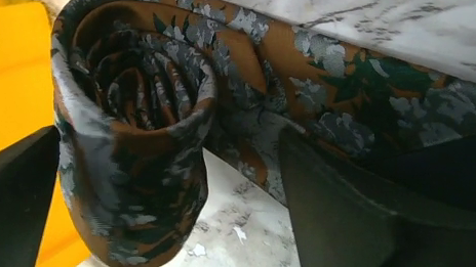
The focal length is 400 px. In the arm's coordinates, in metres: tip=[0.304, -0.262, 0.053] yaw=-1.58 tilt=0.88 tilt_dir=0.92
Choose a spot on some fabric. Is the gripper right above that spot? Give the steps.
Fabric: pixel (168, 73)
Spot straight below the gripper: (168, 136)
Offset right in the image: about -0.016 m
Offset up in the image: about 0.017 m
Image right, in the arm's axes = (cos(yaw), sin(yaw)) = (cos(-1.58), sin(-1.58)) = (-0.009, -1.000)
Image up, in the arm's axes = (-sin(yaw), cos(yaw)) = (1.000, -0.009)
Move = offset right * image right + offset up * image up = -0.016 * (-0.009, -1.000) + 0.017 * (1.000, -0.009) = (0.017, 0.016) m
Target = tip + move = (0.304, -0.262) + (0.017, 0.016) = (0.321, -0.246) m
Length of the move = sqrt(0.017^2 + 0.016^2) = 0.023 m
Lined up (within 0.02 m)? 0.023 >= 0.02, so no
